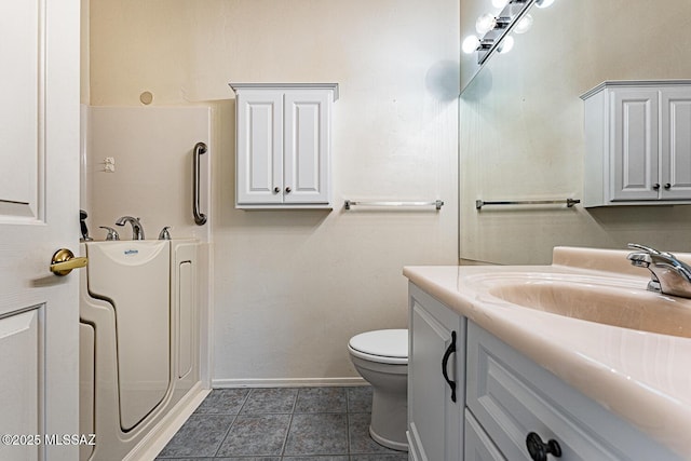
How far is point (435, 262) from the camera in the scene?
2043mm

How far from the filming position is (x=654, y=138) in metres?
0.81

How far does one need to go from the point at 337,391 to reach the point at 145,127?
2.00 m

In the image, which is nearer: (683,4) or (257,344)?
(683,4)

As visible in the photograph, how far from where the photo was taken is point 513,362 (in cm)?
48

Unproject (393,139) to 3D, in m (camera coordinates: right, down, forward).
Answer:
(0.30, -0.57, 2.05)

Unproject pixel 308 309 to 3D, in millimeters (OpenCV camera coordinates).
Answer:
(-236, 499, 2043)

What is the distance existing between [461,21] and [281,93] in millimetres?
1232

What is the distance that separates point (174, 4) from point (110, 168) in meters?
1.11

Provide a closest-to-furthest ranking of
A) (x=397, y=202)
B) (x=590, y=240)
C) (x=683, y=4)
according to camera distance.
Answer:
1. (x=683, y=4)
2. (x=590, y=240)
3. (x=397, y=202)

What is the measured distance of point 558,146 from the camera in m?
1.21

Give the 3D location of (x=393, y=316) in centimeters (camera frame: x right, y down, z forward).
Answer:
(30, 55, 205)

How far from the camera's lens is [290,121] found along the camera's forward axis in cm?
185

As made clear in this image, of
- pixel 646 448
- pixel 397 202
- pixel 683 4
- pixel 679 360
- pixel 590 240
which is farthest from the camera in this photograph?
pixel 397 202

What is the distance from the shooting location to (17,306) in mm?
602

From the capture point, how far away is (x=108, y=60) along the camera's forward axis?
2051mm

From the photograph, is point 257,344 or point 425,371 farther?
point 257,344

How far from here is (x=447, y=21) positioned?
6.72 feet

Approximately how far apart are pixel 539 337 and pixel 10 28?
102 cm

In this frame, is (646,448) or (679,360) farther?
(679,360)

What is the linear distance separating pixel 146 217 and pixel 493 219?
6.67 feet

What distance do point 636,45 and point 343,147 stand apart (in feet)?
4.64

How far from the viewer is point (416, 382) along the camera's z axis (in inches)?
41.6
